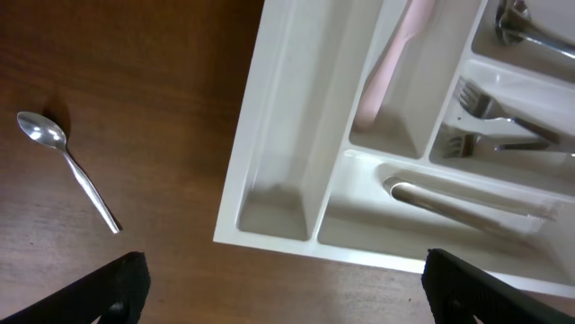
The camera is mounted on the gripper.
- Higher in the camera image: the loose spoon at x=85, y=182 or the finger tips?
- the loose spoon at x=85, y=182
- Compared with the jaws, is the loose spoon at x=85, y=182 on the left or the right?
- left
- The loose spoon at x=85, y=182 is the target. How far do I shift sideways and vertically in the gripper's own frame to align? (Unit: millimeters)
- left by 202 millimetres, then down by 72 millimetres
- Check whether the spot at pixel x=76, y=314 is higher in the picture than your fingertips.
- no
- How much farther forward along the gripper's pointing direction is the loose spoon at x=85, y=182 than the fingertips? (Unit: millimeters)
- 179 millimetres
